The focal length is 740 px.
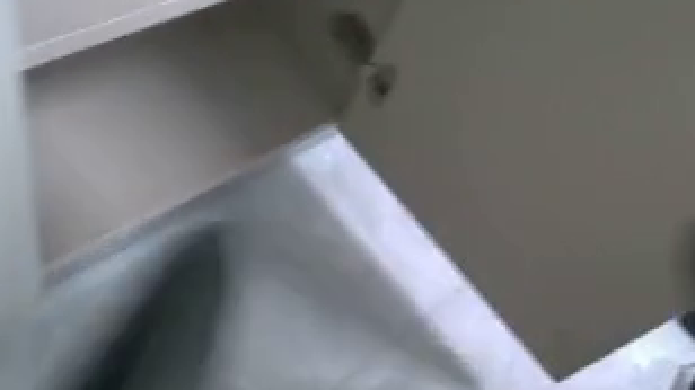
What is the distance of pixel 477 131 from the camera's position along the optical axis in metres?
0.814

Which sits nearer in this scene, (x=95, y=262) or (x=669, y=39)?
(x=669, y=39)

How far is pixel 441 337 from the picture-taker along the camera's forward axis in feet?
3.122

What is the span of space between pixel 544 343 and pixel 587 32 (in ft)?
1.346

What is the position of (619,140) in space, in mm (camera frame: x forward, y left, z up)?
(700, -264, 52)

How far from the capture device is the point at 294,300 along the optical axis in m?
0.908

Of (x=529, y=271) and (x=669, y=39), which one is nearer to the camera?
(x=669, y=39)

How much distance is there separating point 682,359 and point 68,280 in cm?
89.1

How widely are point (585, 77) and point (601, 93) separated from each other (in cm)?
2.1

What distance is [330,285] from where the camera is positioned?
3.071ft

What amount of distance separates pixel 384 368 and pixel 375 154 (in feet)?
0.885

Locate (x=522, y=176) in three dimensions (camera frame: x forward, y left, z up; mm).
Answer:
(804, -194, 19)

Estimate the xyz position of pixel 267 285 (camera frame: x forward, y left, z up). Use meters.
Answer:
(0.907, 0.096, -0.112)

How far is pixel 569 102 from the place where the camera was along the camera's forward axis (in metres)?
0.717

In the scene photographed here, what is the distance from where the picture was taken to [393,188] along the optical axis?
3.123 ft

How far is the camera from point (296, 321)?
896 mm

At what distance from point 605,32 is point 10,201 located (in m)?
0.527

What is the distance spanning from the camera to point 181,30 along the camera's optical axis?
0.936 metres

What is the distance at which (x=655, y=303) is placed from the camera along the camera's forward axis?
0.756 m

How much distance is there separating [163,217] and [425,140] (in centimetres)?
31.5
